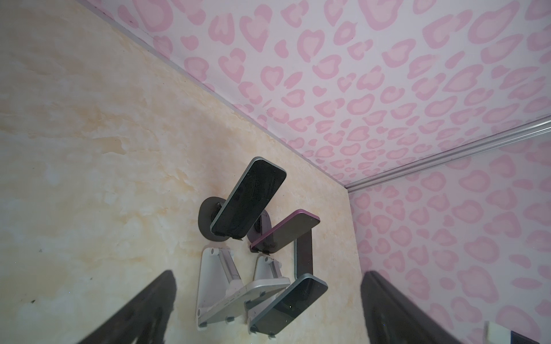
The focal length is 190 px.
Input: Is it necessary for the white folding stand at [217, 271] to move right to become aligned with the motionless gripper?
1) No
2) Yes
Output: 2
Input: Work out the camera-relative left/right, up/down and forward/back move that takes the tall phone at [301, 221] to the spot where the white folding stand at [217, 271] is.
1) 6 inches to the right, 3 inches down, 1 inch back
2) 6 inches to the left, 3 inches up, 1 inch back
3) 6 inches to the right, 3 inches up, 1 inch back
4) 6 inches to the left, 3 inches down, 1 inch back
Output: 4
